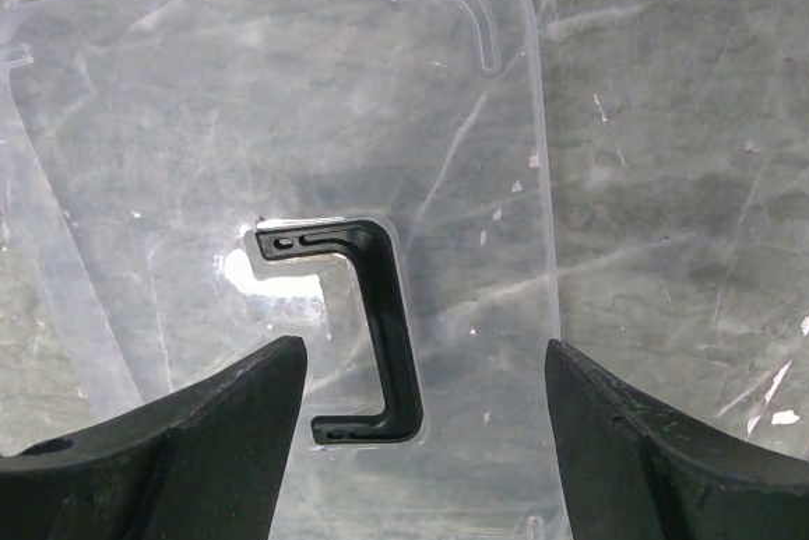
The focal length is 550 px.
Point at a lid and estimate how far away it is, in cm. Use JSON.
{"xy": [203, 112], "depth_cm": 17.1}
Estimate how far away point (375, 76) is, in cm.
16.1
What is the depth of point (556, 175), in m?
0.167
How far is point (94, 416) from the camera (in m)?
0.229
